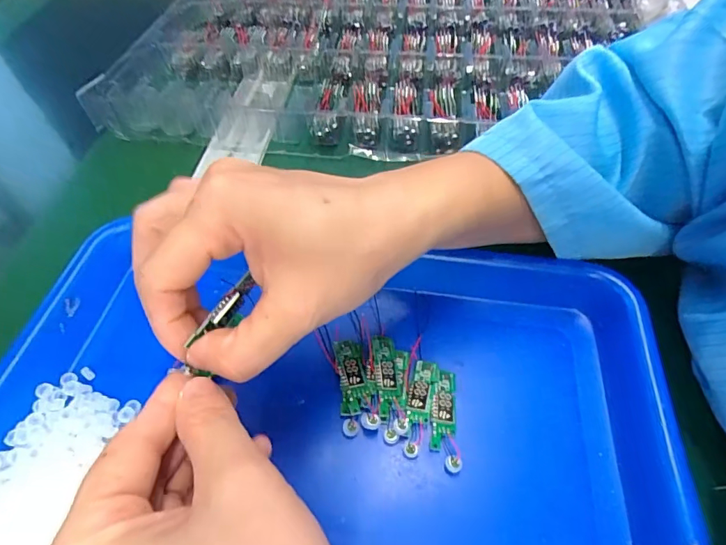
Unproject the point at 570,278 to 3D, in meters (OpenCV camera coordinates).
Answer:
(0.121, 0.003, 0.260)

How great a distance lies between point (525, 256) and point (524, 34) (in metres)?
0.30

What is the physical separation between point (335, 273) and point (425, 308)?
0.12m

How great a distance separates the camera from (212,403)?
15.4cm

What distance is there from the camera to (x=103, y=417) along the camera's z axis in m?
0.23

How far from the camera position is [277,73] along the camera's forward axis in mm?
431

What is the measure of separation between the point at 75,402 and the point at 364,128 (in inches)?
10.59

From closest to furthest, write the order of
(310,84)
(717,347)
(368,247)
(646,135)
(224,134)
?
(368,247), (717,347), (646,135), (224,134), (310,84)

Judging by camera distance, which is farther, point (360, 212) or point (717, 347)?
point (717, 347)

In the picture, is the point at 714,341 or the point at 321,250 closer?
the point at 321,250

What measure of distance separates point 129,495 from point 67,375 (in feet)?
0.51

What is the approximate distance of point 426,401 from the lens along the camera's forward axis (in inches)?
9.05

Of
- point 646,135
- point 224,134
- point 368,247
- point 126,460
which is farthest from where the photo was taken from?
point 224,134

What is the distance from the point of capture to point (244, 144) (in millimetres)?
374

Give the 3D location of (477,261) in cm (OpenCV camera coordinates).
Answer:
(6.8, -0.7, 26.6)

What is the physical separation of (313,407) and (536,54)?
35.4cm

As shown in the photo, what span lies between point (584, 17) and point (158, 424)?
512 millimetres

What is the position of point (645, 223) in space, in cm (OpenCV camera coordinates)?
(15.0, -2.6, 23.6)

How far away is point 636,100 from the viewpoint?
0.23 meters

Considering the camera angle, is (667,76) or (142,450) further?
(667,76)

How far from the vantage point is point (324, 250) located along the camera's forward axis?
0.16 m

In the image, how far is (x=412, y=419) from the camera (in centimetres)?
22.7

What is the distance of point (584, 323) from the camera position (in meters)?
0.26
